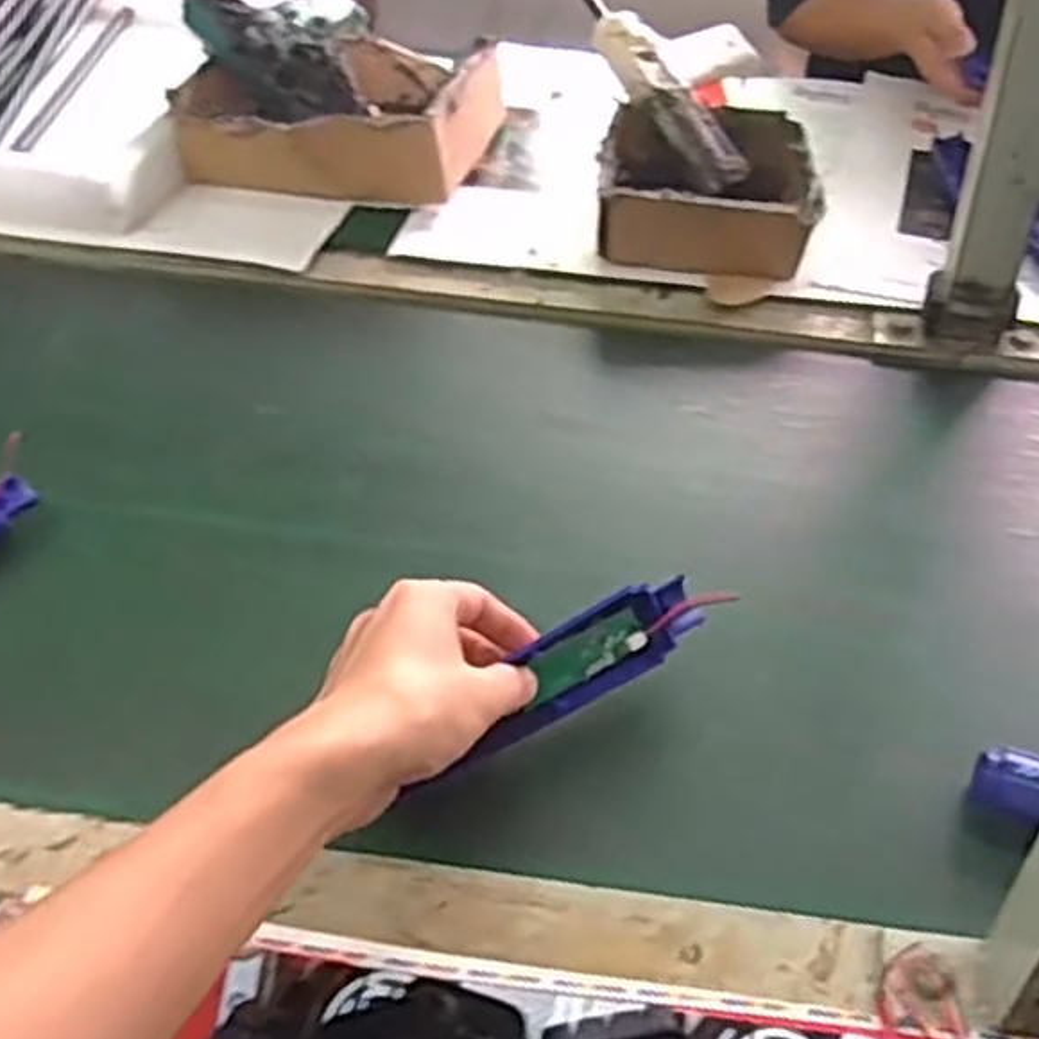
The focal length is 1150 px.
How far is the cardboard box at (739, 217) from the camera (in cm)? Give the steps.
Opposite edges: (599, 193), (824, 193)
True span ≈ 16.8 cm
Apparent span = 824 - 599 = 225 px
Distance = focal length * true span / apparent span = 1150 * 16.8 / 225 = 85.9 cm
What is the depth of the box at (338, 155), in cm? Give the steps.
Opposite edges: (170, 103), (499, 133)
True span ≈ 26.2 cm
Apparent span = sqrt((499 - 170)^2 + (133 - 103)^2) = 330 px
Distance = focal length * true span / apparent span = 1150 * 26.2 / 330 = 91.3 cm
